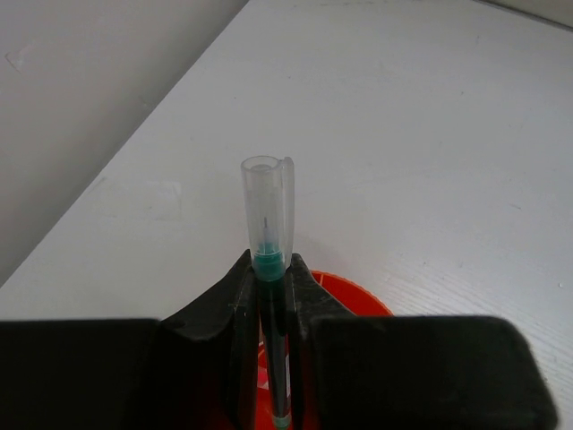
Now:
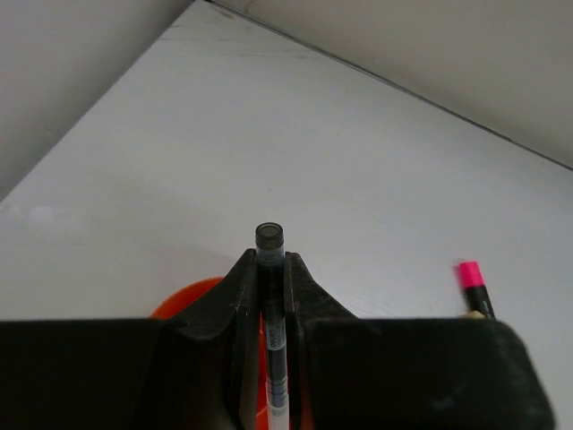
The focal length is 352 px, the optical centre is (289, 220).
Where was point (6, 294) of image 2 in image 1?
[97, 265]
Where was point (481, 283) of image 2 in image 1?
out of view
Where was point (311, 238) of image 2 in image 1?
[417, 226]
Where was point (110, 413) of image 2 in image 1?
on the gripper
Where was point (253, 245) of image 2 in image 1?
[345, 231]
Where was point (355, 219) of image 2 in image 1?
[480, 204]
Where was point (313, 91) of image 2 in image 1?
[432, 42]
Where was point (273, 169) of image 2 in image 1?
[375, 140]
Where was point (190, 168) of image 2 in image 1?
[278, 140]
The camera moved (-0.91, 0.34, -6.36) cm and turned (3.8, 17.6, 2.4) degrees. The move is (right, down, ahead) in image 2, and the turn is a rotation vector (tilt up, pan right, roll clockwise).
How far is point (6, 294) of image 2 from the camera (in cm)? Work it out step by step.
In image 1: (97, 265)
Lens distortion: small
With the camera's turn undone = (97, 265) rotated by (-3.8, -17.6, -2.4) degrees = (-79, 318)
Disparity in x = -79 - 6 = -85 px
Pixels from centre = -79 - 289 = -368 px
Depth = (focal length · move right - pixels from centre · move ahead) / disparity = (352 · (-0.91) - (-368) · (-6.36)) / (-85) = (-320.32 - 2340.48) / (-85) = -2660.8 / (-85) = 31.3 cm
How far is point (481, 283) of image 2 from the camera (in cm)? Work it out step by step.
In image 1: out of view, so can't triangulate
Depth ≈ 43.5 cm
